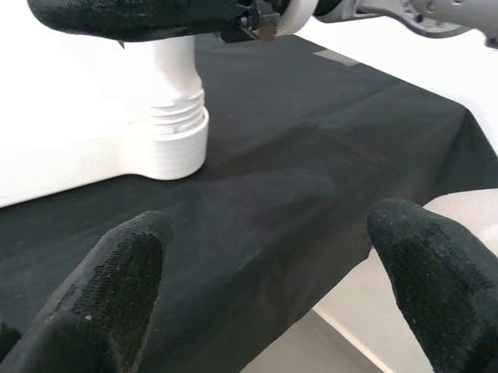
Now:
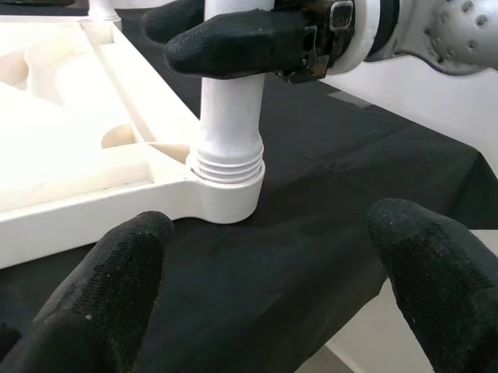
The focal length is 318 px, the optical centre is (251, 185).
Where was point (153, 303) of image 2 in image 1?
on the gripper
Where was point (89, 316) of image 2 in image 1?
on the gripper
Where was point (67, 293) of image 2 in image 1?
on the gripper
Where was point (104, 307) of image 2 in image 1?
on the gripper
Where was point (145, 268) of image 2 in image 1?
on the gripper
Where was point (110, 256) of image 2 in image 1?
on the gripper
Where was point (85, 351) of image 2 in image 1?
on the gripper
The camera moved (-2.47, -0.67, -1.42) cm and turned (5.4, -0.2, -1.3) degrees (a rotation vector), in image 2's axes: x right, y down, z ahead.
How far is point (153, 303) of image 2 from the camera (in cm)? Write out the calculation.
In image 1: it moves with the camera, so can't triangulate
Depth by eye ~ 8.3 cm
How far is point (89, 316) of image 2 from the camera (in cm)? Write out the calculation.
In image 1: it moves with the camera, so can't triangulate
Depth by eye ~ 5.8 cm
